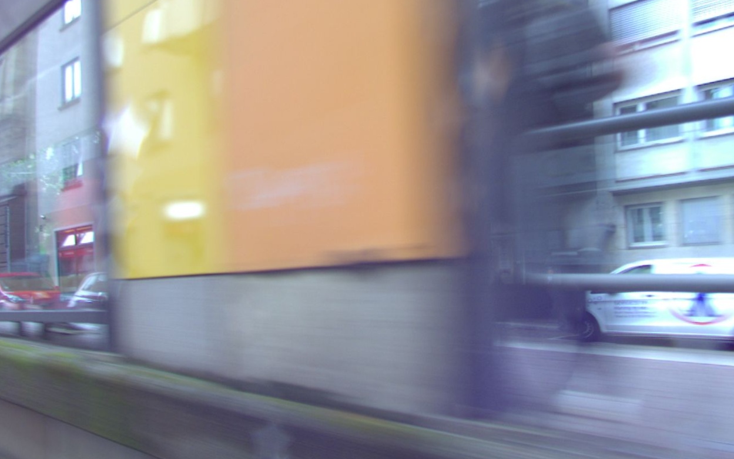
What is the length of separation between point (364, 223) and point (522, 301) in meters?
0.70

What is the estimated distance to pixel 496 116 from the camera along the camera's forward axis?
2.08 m

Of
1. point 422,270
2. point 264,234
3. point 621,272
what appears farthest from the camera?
point 264,234

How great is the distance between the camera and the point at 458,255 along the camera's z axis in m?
1.77

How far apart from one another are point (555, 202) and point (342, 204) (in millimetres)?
772

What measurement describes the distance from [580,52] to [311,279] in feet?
3.69

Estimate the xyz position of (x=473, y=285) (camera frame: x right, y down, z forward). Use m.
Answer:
(0.32, 0.16, 1.75)

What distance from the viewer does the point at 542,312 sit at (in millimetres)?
2237

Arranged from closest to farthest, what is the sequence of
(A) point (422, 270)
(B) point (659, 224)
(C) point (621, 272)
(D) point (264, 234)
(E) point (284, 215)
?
1. (C) point (621, 272)
2. (B) point (659, 224)
3. (A) point (422, 270)
4. (D) point (264, 234)
5. (E) point (284, 215)

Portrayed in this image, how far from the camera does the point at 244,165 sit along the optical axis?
7.59 feet

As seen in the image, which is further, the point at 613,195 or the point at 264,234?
the point at 264,234

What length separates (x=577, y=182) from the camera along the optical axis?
1.93m

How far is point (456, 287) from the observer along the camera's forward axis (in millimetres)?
1908

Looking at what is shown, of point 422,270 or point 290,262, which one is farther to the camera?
point 290,262

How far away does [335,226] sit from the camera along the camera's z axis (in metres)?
1.93

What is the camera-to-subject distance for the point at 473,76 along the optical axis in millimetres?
1786

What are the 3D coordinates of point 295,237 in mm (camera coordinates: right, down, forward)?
(-286, 33, 2335)

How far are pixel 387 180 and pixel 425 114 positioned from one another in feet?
0.80

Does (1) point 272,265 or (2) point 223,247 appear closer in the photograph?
(1) point 272,265

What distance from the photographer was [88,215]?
378 centimetres

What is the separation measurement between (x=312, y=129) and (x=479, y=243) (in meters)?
0.79

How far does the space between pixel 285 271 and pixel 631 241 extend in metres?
1.17

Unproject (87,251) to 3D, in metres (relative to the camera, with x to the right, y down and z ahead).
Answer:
(-1.82, 0.14, 3.75)
